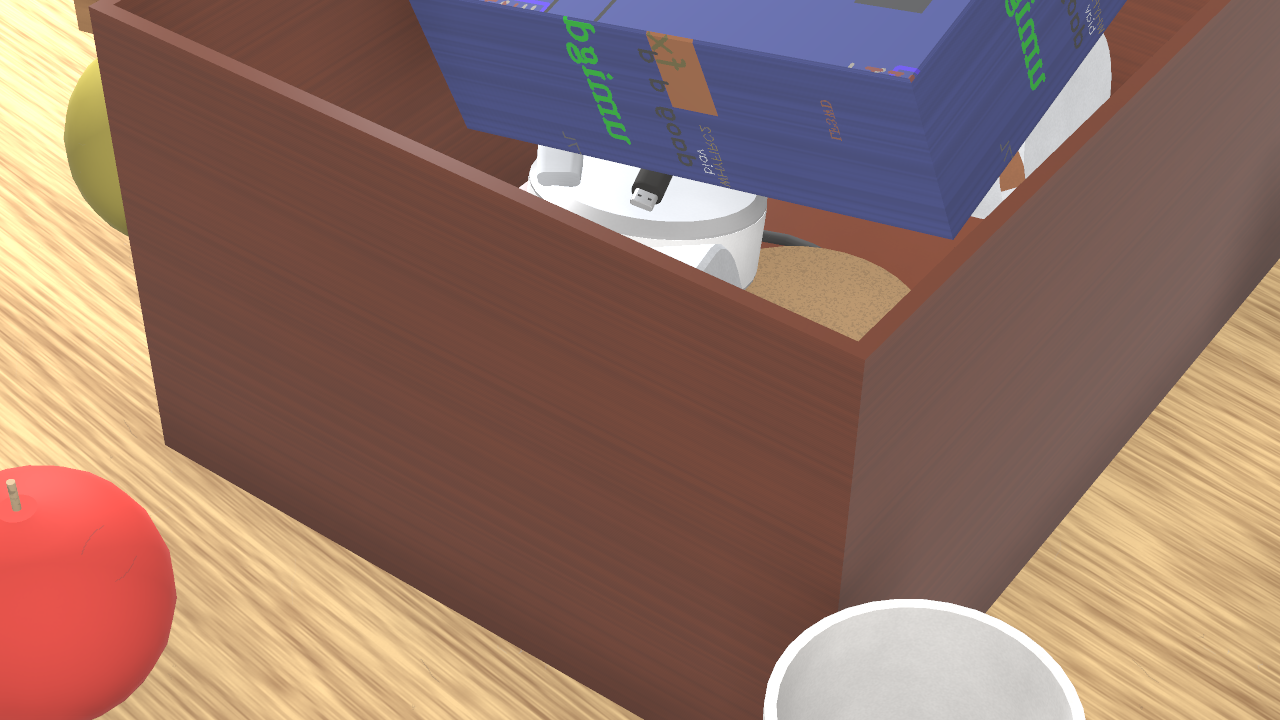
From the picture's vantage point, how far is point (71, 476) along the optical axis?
0.611 meters

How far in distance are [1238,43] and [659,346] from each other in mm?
227

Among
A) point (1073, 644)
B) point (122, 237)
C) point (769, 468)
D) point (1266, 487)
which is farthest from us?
point (122, 237)

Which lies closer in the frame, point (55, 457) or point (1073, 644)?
point (1073, 644)

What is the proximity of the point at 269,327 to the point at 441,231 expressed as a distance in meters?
0.099

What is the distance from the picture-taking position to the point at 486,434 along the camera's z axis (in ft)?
1.981

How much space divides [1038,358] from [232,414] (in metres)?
0.256

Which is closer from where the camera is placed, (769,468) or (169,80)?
(769,468)

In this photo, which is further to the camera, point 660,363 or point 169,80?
point 169,80

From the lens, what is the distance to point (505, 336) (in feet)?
1.884

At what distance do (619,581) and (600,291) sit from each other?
0.332ft

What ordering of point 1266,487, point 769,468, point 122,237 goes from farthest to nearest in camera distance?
point 122,237 → point 1266,487 → point 769,468

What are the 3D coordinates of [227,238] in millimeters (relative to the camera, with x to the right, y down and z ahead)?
(-122, -36, 631)

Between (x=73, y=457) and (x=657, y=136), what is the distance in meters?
0.225

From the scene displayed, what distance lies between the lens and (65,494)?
0.601 metres

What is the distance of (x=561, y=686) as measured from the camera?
0.642m

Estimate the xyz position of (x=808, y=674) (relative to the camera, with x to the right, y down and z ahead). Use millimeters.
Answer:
(43, 79, 539)

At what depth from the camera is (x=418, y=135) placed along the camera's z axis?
762 millimetres

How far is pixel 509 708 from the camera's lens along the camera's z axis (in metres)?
0.635

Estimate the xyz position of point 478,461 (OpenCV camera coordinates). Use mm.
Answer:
(-46, 29, 613)

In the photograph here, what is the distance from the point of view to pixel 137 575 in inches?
23.59

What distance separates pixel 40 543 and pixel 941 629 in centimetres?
24.6

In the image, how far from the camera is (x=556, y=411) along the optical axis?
0.578 metres
